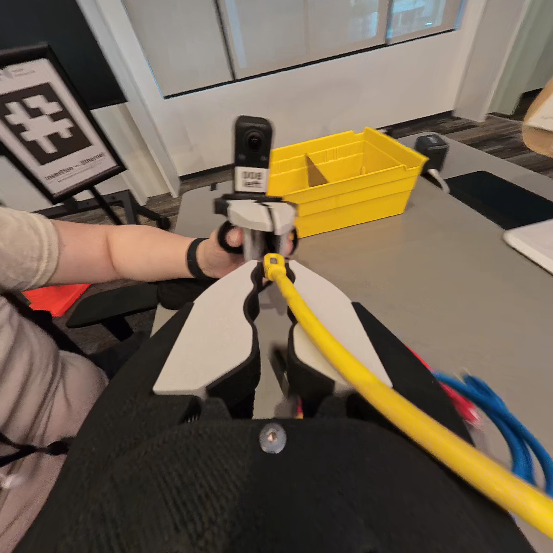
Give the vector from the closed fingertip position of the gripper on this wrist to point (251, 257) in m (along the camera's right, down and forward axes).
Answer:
(-0.023, -0.011, 0.076)

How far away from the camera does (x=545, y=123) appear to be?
27.4 cm

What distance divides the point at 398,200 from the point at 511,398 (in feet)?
1.041

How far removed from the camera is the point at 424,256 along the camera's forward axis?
14.27 inches

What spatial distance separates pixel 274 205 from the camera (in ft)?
0.737

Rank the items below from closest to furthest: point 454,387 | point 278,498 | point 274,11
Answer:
point 278,498
point 454,387
point 274,11

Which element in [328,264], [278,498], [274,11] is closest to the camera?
[278,498]

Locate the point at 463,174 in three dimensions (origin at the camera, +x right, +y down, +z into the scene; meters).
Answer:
(0.403, -0.219, 0.499)

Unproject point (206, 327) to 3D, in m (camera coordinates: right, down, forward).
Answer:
(-0.025, 0.018, 0.084)

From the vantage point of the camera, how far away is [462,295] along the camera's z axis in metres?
0.305

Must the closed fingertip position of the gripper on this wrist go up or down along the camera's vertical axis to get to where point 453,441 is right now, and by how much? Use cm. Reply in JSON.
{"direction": "down", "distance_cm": 4.1}

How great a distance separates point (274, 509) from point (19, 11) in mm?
1600

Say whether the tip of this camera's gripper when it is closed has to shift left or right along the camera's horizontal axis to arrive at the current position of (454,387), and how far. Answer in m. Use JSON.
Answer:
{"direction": "right", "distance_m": 0.151}

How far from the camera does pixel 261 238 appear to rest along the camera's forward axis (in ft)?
0.794

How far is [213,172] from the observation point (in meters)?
2.737

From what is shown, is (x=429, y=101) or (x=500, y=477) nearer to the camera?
(x=500, y=477)

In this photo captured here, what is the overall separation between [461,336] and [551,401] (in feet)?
0.269

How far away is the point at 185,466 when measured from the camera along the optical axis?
46 millimetres

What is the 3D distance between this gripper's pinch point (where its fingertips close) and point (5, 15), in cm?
154.2

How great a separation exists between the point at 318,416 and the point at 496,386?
0.281m

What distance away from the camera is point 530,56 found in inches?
87.35

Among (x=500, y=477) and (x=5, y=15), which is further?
(x=5, y=15)

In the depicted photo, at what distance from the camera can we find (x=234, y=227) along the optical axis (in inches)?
9.00

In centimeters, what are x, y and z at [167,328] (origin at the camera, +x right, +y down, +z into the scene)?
(-3.9, 1.9, 8.3)

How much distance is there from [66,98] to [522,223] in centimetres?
107.1

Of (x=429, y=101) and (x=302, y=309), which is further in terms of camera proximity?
(x=429, y=101)

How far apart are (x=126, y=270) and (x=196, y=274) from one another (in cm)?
12.3
